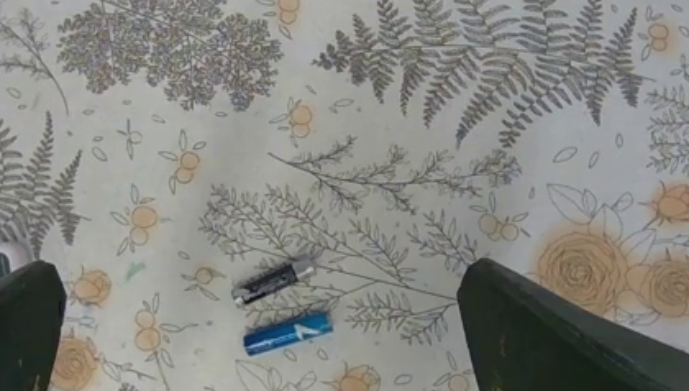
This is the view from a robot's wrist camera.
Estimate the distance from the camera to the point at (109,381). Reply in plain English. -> Estimated at 34.1 cm.
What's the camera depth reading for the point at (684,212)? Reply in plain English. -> Its depth is about 35.0 cm.
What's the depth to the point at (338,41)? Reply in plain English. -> It's 36.1 cm away.
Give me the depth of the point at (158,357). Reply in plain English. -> It's roughly 34.3 cm from the lens.
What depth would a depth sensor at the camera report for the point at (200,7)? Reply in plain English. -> Looks like 36.4 cm.
